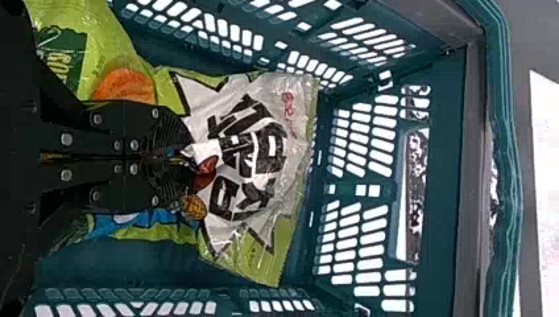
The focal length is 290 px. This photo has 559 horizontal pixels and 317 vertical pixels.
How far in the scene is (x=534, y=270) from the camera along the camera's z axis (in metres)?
2.028

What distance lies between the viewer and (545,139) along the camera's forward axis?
2.254 m

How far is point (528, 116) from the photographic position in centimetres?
214.2

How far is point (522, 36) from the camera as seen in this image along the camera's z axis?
2.195 m

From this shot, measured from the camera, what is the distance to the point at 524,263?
6.475 ft

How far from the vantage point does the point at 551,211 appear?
2.227m

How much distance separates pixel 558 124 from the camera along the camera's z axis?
2.385 meters
